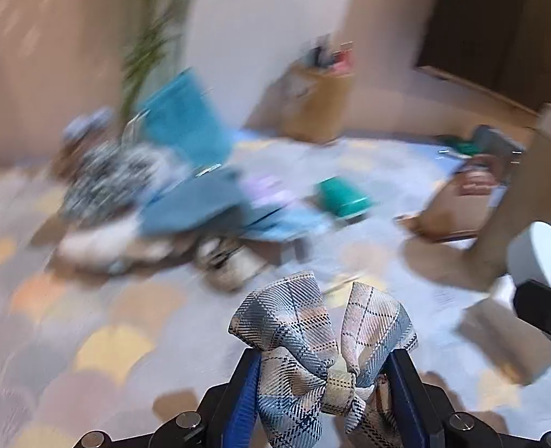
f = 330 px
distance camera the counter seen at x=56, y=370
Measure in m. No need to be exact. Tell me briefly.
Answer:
Estimated at 0.17m.
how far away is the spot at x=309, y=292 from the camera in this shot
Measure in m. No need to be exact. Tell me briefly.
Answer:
Roughly 0.12m.
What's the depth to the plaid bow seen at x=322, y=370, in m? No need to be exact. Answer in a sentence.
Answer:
That's 0.10m.
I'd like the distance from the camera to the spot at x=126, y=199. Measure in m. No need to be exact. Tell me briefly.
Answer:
Somewhere near 0.22m.
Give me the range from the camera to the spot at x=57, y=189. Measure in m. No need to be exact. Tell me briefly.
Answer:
Estimated at 0.32m.
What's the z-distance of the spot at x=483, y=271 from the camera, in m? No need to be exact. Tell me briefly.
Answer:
About 0.28m.
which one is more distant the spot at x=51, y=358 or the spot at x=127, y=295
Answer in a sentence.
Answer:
That would be the spot at x=127, y=295.
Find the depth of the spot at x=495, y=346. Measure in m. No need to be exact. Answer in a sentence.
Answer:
It's roughly 0.22m from the lens.
